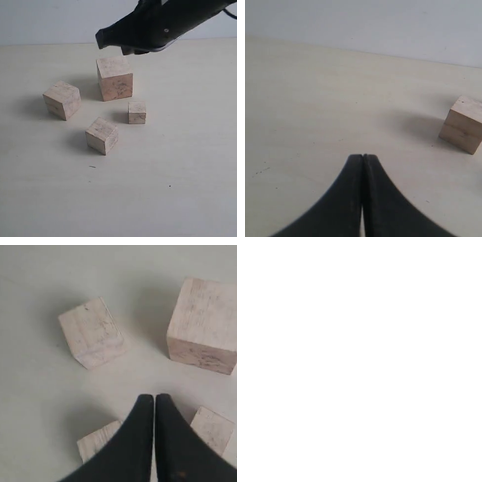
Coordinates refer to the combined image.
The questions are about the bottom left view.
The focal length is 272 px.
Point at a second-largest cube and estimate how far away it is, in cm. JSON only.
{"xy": [92, 332], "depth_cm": 30.6}
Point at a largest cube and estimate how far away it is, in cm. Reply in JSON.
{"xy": [211, 323], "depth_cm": 27.7}
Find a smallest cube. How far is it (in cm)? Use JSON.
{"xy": [214, 429], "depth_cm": 27.5}
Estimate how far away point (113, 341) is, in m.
0.318
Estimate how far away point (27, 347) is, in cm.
38.7
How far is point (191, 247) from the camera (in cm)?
42.1
